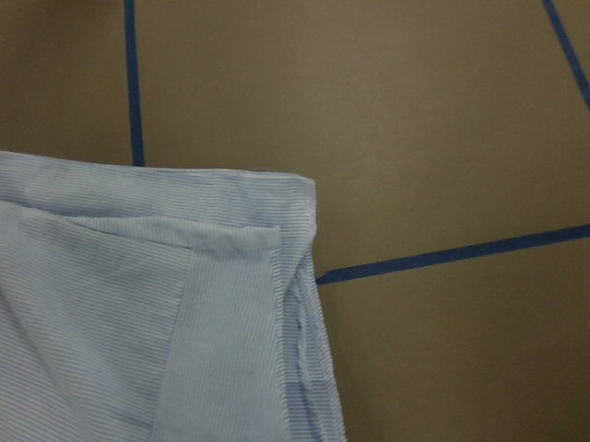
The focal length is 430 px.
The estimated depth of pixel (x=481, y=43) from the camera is 15.6 in.
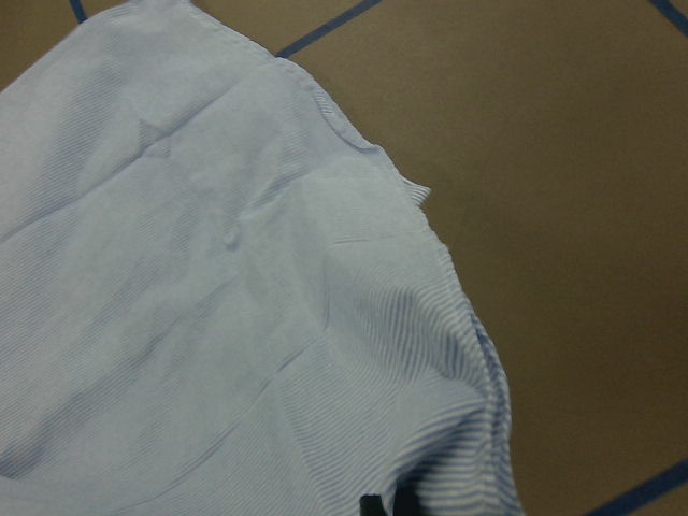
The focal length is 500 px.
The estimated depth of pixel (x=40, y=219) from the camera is 14.5 in.
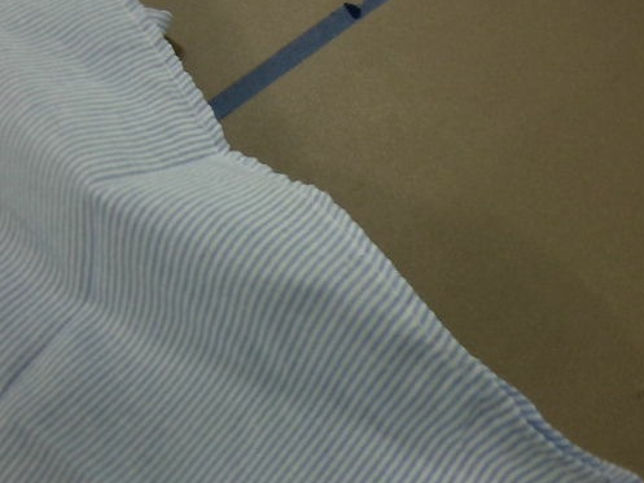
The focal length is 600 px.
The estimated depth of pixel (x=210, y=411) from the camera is 6.7 in.
